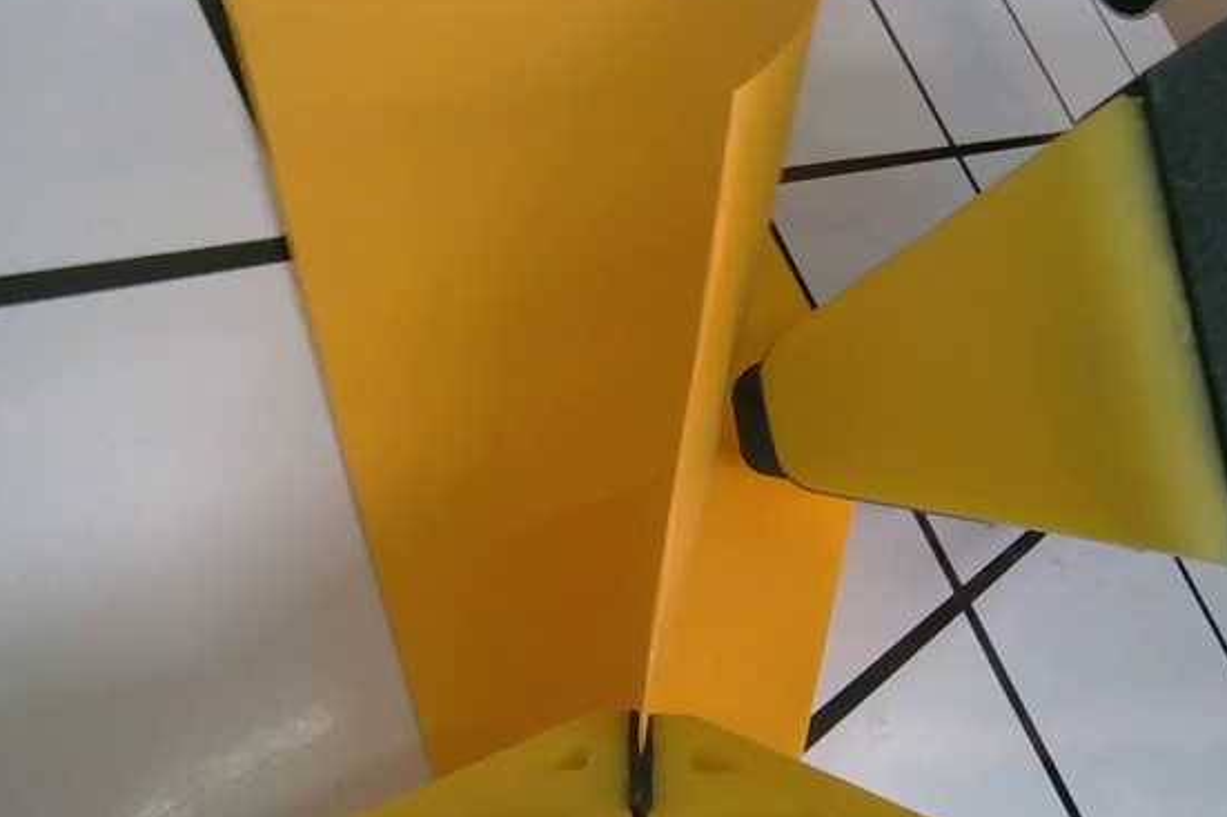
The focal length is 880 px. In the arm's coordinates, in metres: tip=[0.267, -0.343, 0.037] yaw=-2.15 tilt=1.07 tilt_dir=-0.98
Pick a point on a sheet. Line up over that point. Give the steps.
Sheet: at (499, 341)
Spot straight below the gripper: (513, 780)
Offset right in the image: about -0.009 m
Offset up in the image: about 0.063 m
Image right, in the arm's axes = (cos(yaw), sin(yaw)) = (cos(-2.15), sin(-2.15)) = (-0.547, -0.837)
Image up, in the arm's axes = (-sin(yaw), cos(yaw)) = (0.837, -0.547)
Move = offset right * image right + offset up * image up = -0.009 * (-0.547, -0.837) + 0.063 * (0.837, -0.547) = (0.058, -0.027) m
New position = tip + move = (0.267, -0.343) + (0.058, -0.027) = (0.325, -0.370) m
Length of the move = sqrt(0.058^2 + (-0.027)^2) = 0.064 m
Lined up already (within 0.02 m)? 0.064 >= 0.02, so no
